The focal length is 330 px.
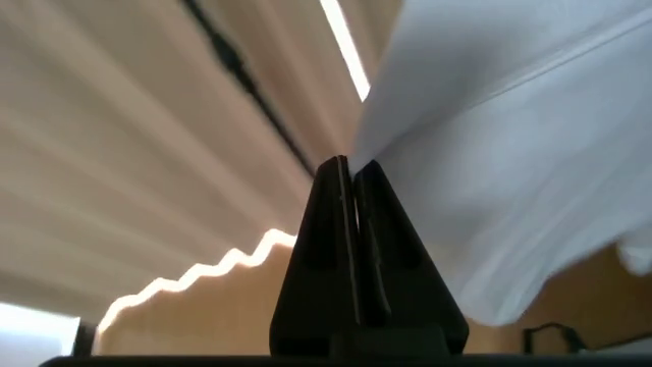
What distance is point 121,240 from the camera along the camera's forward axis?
1071 mm

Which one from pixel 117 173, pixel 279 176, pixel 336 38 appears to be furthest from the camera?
pixel 279 176

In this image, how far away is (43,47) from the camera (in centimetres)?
57.9

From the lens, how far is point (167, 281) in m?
1.380

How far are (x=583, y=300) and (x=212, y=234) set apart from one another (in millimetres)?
1102

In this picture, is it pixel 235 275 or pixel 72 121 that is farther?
pixel 235 275

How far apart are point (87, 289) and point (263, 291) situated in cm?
70.3

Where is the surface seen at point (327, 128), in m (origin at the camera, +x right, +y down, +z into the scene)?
(0.015, -0.146, 0.906)

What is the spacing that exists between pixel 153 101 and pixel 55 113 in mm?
191

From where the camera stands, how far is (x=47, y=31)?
55.4 centimetres

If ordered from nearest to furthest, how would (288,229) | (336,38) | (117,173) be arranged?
1. (336,38)
2. (117,173)
3. (288,229)

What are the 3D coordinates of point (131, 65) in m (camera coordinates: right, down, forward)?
(-0.346, -0.214, 0.605)

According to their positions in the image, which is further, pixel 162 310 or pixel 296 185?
pixel 162 310

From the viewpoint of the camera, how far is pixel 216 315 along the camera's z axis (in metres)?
1.232

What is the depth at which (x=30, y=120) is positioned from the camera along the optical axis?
0.656m

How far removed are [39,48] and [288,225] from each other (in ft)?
2.766

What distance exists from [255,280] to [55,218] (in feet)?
2.115

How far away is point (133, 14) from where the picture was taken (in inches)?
22.20

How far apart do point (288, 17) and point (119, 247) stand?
0.928 m

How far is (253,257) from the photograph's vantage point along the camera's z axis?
129.2 cm

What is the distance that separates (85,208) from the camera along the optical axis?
90.7 centimetres

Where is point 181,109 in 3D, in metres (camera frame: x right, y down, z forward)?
(-0.298, -0.156, 0.708)

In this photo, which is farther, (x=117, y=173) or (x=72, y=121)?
(x=117, y=173)
